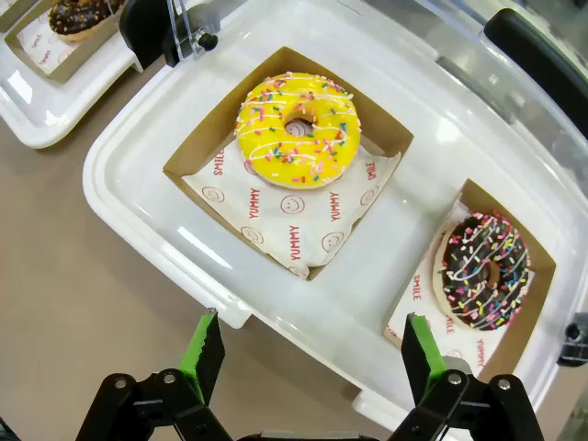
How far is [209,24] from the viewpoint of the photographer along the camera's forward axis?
8.98 inches

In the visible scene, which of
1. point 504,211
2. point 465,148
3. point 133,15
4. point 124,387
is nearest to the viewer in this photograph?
point 124,387

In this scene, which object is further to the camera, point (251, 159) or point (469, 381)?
point (251, 159)

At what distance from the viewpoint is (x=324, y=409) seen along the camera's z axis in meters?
0.238

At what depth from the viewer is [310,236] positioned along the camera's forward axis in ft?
0.816

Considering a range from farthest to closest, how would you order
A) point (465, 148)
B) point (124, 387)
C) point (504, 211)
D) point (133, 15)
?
point (465, 148) → point (504, 211) → point (133, 15) → point (124, 387)

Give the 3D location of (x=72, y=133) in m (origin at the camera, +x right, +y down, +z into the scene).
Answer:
(-0.205, -0.087, 0.249)

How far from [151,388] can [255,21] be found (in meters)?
0.309

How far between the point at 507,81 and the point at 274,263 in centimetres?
28.1

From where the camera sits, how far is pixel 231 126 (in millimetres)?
252

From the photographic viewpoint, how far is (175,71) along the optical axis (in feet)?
0.791

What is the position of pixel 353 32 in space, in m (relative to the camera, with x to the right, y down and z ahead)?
(0.057, -0.191, 0.282)

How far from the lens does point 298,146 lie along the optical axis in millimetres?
224

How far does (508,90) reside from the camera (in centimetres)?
26.0

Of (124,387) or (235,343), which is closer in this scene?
(124,387)

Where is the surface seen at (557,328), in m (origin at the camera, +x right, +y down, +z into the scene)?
(0.256, 0.098, 0.241)

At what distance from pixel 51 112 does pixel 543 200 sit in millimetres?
493

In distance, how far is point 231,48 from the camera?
0.270 m

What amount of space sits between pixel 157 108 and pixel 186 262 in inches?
5.01

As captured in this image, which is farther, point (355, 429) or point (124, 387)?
point (355, 429)

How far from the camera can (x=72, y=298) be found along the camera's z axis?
0.229 m

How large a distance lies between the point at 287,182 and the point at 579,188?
1.039ft

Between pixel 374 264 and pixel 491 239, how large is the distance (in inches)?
3.79
